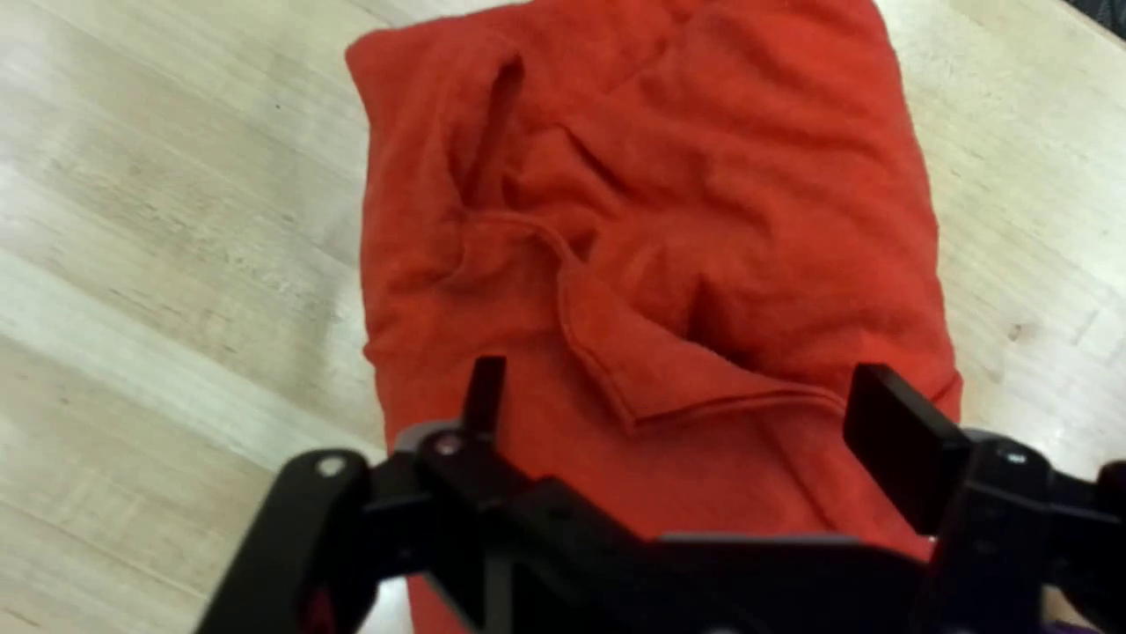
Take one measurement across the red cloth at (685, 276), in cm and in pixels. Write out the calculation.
Actual span ≈ 16.8 cm
Endpoints: (362, 276), (936, 276)
Span in pixels = 936 - 362 = 574 px
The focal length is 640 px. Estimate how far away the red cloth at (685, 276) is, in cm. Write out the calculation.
Distance = focal length × actual span / span in pixels = 640 × 16.8 / 574 = 18.7 cm
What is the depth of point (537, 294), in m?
0.18
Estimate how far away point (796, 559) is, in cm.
9.0
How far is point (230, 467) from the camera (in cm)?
23.6
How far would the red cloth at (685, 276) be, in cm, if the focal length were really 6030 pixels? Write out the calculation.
Distance = focal length × actual span / span in pixels = 6030 × 16.8 / 574 = 176.5 cm
